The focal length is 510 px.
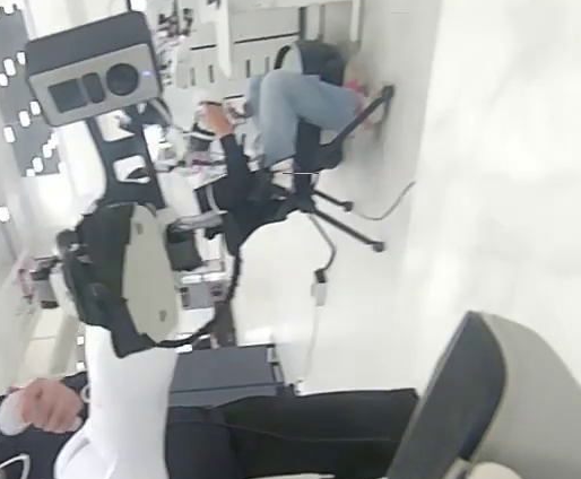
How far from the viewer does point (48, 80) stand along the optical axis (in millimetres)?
241

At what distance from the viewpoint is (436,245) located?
428 millimetres

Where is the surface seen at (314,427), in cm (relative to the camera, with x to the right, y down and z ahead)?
(3.1, 28.5, 74.3)

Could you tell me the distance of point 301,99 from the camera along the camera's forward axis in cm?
228.4

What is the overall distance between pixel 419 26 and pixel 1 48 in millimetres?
5557

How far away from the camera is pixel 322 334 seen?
137.77 inches

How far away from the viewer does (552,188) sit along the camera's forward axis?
303 mm

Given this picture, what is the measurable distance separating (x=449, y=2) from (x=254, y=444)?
588 millimetres

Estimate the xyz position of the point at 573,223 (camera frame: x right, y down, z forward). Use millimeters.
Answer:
(133, -4, 287)

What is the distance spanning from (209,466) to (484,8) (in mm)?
609

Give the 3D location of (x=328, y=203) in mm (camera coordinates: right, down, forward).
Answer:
(182, -183, 3215)

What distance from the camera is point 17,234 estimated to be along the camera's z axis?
607.9 centimetres

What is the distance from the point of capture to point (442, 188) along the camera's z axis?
41.6cm

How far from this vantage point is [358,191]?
108.33 inches

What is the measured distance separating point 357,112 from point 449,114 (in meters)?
2.034

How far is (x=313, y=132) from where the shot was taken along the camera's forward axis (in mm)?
2391

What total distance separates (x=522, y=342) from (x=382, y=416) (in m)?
0.706
